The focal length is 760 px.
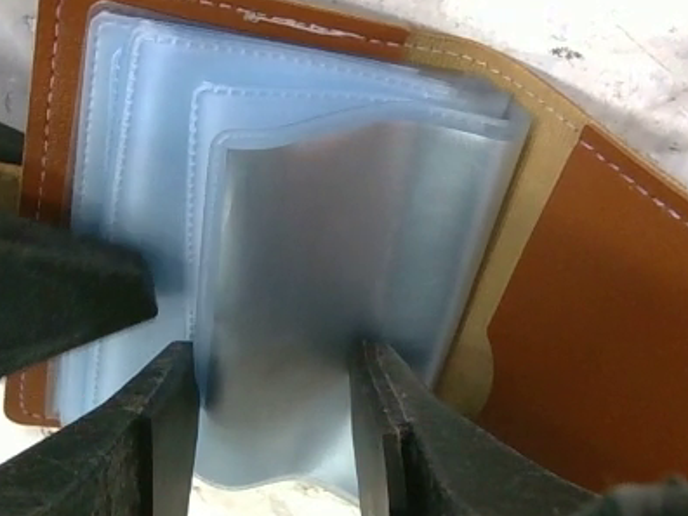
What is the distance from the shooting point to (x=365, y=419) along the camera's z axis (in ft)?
0.415

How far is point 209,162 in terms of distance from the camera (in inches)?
4.71

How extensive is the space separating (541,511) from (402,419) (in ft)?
0.107

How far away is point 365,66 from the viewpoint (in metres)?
0.120

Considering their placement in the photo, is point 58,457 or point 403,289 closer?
point 58,457

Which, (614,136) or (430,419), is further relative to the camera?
(614,136)

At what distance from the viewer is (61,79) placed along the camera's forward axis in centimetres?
11.7

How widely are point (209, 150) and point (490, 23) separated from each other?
2.08 inches

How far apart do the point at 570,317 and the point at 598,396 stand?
0.052 ft

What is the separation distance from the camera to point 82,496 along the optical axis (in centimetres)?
7.4

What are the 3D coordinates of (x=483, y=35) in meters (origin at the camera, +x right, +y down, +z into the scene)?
(0.024, -0.038, 0.131)

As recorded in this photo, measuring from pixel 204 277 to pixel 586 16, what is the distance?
0.076 meters

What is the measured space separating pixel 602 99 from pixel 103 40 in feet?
0.267

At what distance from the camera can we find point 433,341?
0.479 ft

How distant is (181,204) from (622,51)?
0.077 m

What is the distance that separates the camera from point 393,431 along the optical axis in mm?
99

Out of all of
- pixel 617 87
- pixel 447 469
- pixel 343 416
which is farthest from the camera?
pixel 343 416

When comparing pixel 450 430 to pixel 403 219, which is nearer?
pixel 450 430

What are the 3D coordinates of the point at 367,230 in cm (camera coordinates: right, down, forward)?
(0.4, -0.5, 13.0)

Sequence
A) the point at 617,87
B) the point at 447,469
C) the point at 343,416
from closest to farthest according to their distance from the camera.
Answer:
the point at 447,469, the point at 617,87, the point at 343,416

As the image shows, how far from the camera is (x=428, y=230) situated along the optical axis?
0.134 metres

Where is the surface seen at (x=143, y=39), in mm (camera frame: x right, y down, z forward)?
(-31, -33, 114)

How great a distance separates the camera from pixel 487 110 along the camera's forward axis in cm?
12.5
